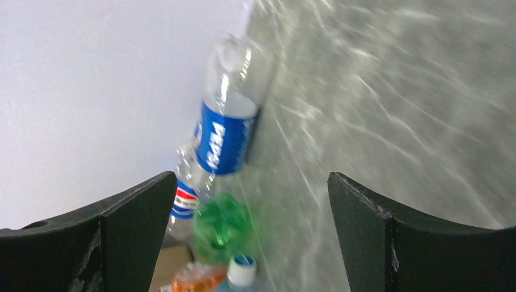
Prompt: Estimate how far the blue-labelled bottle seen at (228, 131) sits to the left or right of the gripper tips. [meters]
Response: 0.029 meters to the left

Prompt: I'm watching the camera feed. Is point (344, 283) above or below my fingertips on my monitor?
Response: below

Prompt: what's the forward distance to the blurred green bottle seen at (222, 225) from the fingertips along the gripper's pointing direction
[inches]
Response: 1.3 inches

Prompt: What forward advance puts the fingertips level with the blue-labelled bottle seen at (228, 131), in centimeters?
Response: 9.7 centimeters

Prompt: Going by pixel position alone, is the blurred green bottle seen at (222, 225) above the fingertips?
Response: no

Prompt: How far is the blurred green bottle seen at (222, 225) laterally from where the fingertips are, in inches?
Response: 1.5 inches to the left

